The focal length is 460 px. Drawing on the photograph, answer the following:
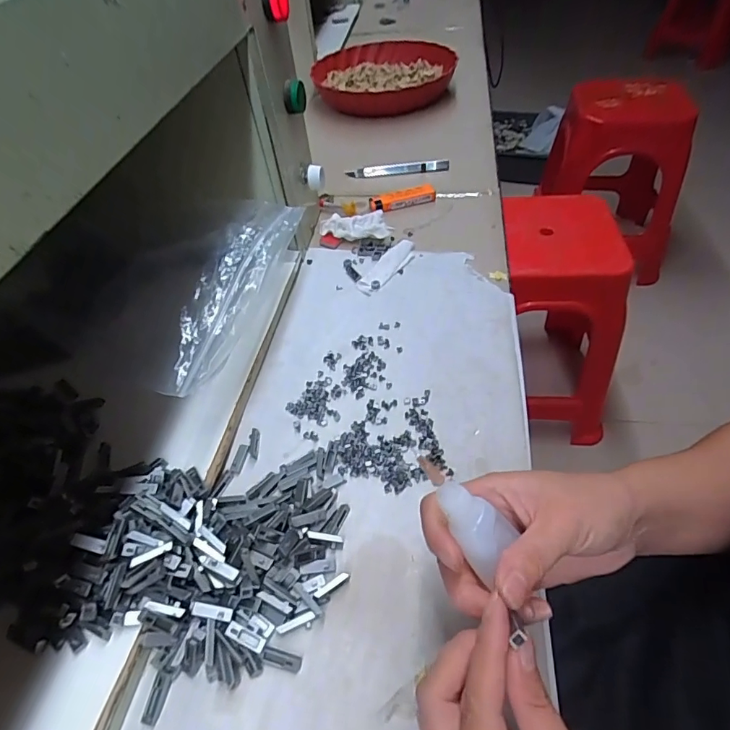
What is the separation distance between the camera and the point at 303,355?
0.423 metres

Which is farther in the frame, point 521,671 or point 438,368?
point 438,368

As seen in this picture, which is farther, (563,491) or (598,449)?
(598,449)

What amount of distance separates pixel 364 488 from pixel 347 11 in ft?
3.522

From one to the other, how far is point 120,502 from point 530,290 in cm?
75.1

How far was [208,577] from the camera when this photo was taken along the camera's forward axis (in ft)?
0.917

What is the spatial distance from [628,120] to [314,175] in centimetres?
100.8

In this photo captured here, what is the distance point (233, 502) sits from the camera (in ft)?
1.081

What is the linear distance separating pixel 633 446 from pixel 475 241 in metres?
0.903

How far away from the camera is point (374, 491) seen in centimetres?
33.1

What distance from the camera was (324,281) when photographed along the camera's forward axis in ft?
1.606

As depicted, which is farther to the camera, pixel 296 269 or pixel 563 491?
pixel 296 269

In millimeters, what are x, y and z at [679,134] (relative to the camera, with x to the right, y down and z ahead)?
(856, -626, 1265)

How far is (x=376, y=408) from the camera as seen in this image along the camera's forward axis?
1.230ft

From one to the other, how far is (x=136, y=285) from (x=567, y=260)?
0.710 m

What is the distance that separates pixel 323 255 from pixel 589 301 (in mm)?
571

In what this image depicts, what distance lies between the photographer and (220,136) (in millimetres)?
417

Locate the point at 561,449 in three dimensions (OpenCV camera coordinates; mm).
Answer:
(480, 208, 1138)

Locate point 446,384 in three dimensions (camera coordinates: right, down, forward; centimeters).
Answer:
(6.8, 1.7, 38.7)

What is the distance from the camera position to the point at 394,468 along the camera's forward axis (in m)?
0.339

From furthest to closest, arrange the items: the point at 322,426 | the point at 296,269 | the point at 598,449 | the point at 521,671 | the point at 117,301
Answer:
the point at 598,449 > the point at 296,269 > the point at 117,301 > the point at 322,426 > the point at 521,671

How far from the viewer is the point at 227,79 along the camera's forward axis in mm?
387

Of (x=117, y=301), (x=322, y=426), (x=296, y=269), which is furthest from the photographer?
(x=296, y=269)
